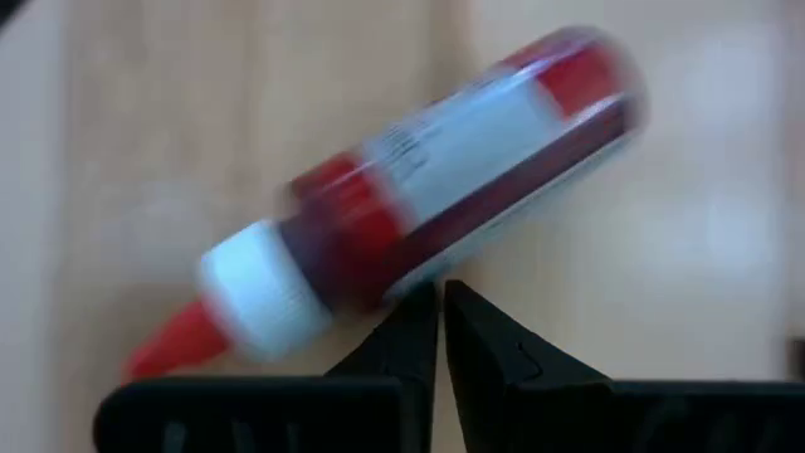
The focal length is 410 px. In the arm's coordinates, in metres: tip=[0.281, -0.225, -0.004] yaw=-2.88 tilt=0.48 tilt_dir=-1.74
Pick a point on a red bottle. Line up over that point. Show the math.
Red bottle: pixel (406, 200)
Going straight down, the gripper lands at: (439, 300)
Gap right in the image ≈ -0.017 m
Gap up in the image ≈ 0.021 m
Image right, in the arm's axes = (cos(yaw), sin(yaw)) = (cos(-2.88), sin(-2.88)) = (-0.966, -0.259)
Image up, in the arm's axes = (-sin(yaw), cos(yaw)) = (0.259, -0.966)
Move = gap right * image right + gap up * image up = -0.017 * (-0.966, -0.259) + 0.021 * (0.259, -0.966) = (0.022, -0.016) m
Goal = tip + move = (0.281, -0.225) + (0.022, -0.016) = (0.303, -0.241) m
Distance to move = sqrt(0.022^2 + (-0.016)^2) = 0.027 m
Lined up to begin with (within 0.02 m)? 0.027 >= 0.02, so no
